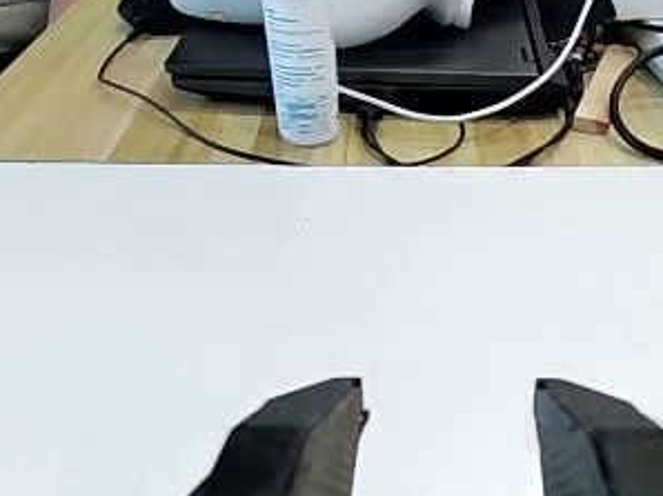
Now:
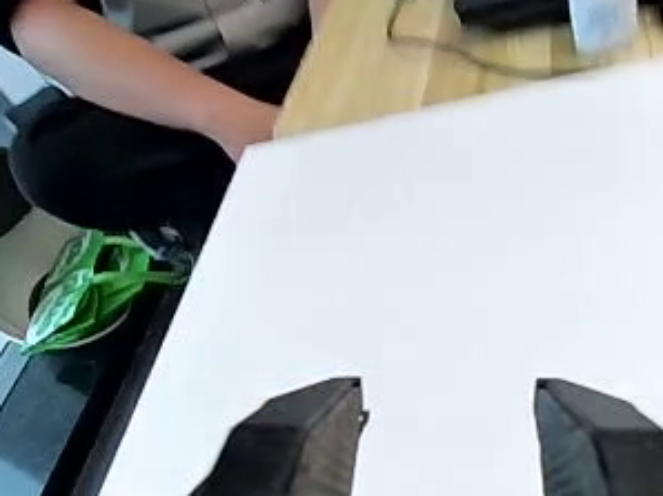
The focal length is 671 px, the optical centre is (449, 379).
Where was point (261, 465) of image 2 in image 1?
on the gripper
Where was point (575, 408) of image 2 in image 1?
on the gripper
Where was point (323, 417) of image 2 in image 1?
on the gripper
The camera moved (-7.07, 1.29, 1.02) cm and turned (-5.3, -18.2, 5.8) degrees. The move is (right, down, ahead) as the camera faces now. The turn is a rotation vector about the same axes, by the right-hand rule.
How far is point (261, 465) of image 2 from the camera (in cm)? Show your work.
Match in image 1: it moves with the camera, so can't triangulate
Depth ~ 7.0 cm
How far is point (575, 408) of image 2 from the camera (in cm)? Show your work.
Match in image 1: it moves with the camera, so can't triangulate
Depth ~ 8.1 cm
